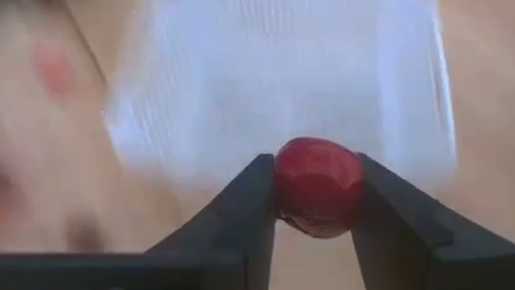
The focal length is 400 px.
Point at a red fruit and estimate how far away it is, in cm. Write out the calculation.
Location: (318, 177)
Edge pixels: (315, 237), (321, 139)
Size in pixels = √((321 − 315)² + (237 − 139)²) = 98 px
Physical size ≈ 2.3 cm
Distance = focal length × physical size ÷ size in pixels = 400 × 2.3 ÷ 98 = 9.4 cm
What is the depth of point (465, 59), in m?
0.343
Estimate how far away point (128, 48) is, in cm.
38.5
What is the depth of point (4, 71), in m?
0.384
